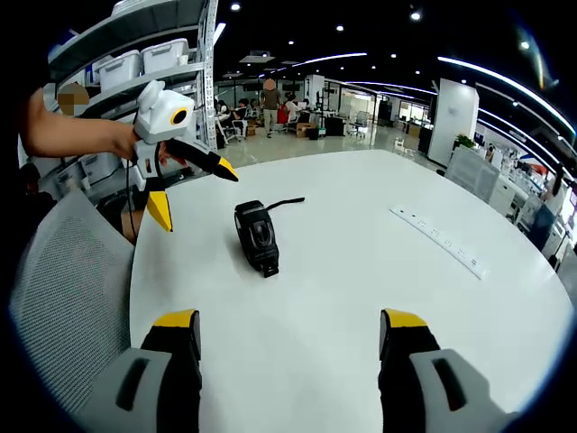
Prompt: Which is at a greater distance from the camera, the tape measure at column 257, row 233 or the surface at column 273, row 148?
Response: The farther one is the surface at column 273, row 148.

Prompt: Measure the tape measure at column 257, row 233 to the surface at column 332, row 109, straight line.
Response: ~612.7 centimetres

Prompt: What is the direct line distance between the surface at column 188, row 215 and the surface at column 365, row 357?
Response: That's roughly 43.2 centimetres.

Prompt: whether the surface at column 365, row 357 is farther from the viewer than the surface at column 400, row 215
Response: no

